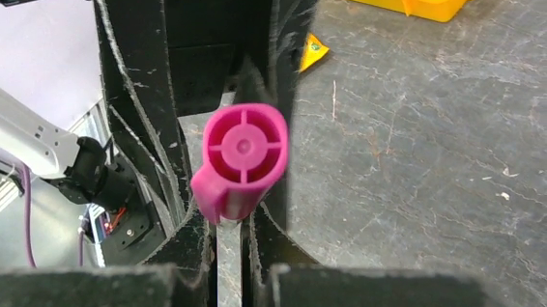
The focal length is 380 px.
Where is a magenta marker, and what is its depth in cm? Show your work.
Position in the image: (244, 135)
Edges: (203, 154), (282, 174)
Size in the image = √((282 - 203)² + (174 - 154)²) = 81 px
Physical size ≈ 1.6 cm
Depth = focal length · physical size / size in the image = 380 · 1.6 / 81 = 7.5 cm
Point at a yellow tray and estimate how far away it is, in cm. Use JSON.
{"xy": [415, 0], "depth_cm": 47.5}
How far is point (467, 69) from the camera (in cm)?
43.7
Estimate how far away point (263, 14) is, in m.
0.150
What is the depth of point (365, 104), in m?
0.488
